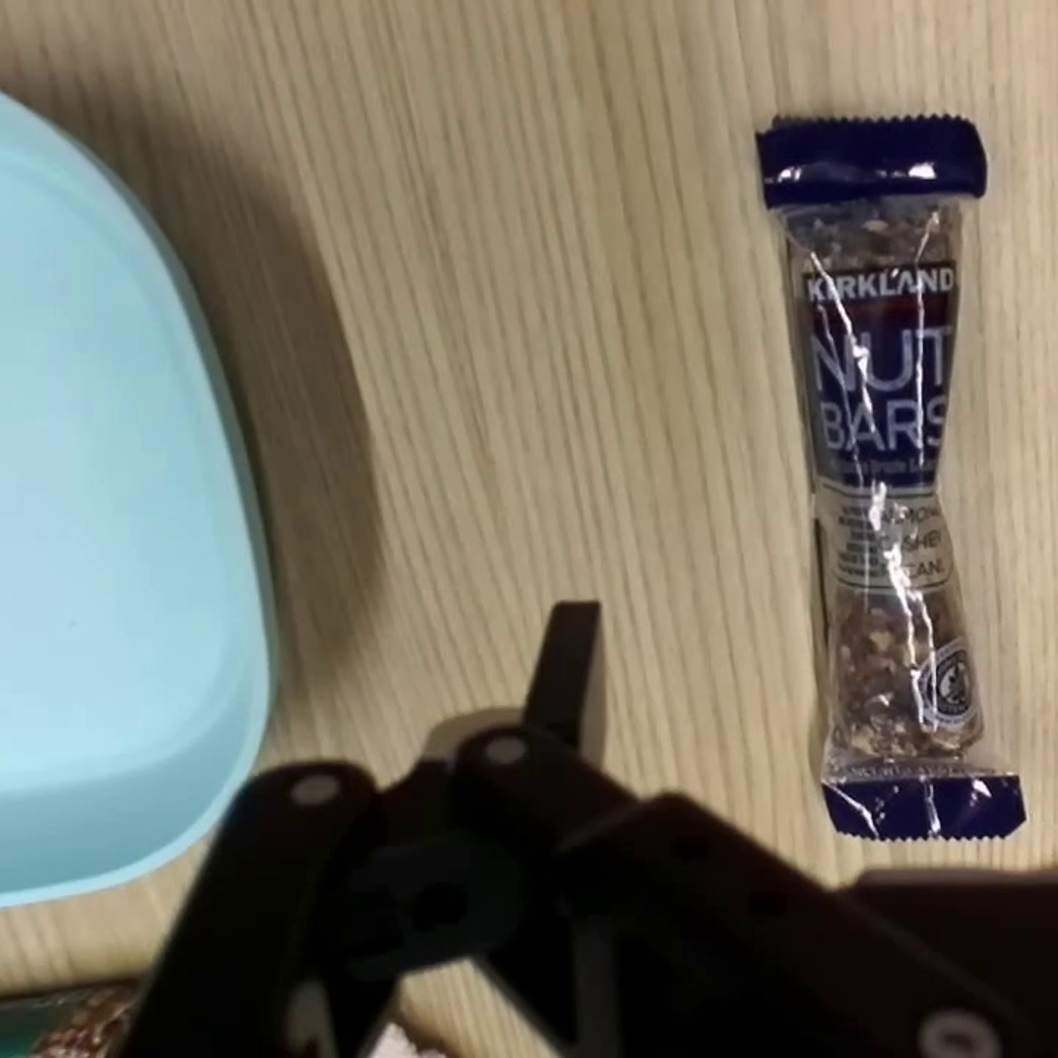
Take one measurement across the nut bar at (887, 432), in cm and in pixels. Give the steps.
Real size ≈ 16.3 cm
Edge pixels: (869, 119), (912, 841)
Size in the image = sqrt((912 - 869)^2 + (841 - 119)^2) = 723 px
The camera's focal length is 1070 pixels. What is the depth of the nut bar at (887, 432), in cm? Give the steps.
Distance = focal length * real size / size in the image = 1070 * 16.3 / 723 = 24.1 cm
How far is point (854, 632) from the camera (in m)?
0.240
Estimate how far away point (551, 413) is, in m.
0.247
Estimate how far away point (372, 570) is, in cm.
25.9
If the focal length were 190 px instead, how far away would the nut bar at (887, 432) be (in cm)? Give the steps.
Distance = focal length * real size / size in the image = 190 * 16.3 / 723 = 4.3 cm
